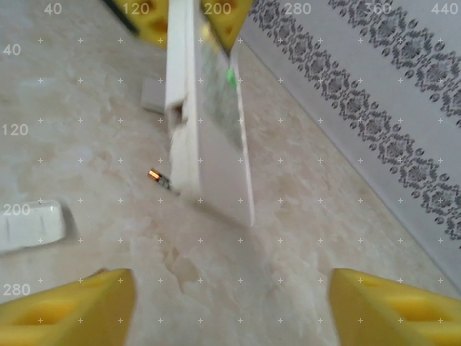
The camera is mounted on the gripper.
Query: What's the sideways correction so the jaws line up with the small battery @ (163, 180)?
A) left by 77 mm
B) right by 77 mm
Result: A)
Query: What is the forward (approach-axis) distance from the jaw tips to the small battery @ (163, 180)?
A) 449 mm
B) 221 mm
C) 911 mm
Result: B)
